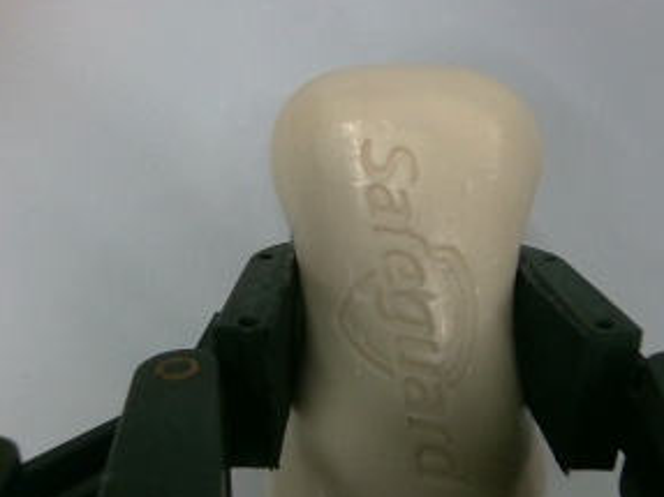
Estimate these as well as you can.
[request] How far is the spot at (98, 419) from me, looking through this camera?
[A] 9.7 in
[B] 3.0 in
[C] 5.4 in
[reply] [C]
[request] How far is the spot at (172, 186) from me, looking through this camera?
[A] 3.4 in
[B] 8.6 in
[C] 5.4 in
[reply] [C]
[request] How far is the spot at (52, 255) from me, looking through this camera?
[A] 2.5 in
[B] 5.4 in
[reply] [B]
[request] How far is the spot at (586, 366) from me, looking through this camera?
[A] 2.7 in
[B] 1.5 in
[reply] [A]
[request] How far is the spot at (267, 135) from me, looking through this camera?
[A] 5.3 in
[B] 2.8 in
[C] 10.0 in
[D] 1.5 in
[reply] [A]
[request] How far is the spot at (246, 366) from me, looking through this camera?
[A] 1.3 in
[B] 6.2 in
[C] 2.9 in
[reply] [C]
